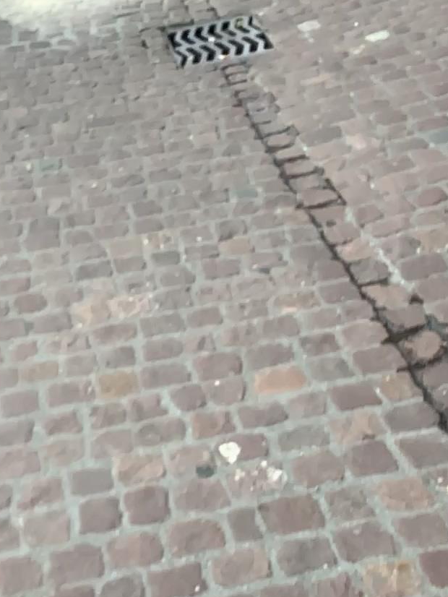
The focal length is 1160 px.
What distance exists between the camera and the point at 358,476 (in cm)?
220

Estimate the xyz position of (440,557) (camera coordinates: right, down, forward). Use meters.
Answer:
(0.37, 0.45, 2.00)

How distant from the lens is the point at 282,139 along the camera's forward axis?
360cm

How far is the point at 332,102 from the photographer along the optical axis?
3793mm

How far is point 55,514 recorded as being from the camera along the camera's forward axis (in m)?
2.18

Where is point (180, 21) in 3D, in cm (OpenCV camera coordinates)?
(-18, -112, 471)

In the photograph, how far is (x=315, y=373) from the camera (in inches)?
98.8

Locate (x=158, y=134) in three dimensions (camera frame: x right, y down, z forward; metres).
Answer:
(-0.21, -0.53, 3.74)

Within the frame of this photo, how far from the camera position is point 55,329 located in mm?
2752

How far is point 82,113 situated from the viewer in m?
3.96

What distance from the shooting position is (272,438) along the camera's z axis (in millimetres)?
2325

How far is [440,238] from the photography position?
9.67ft
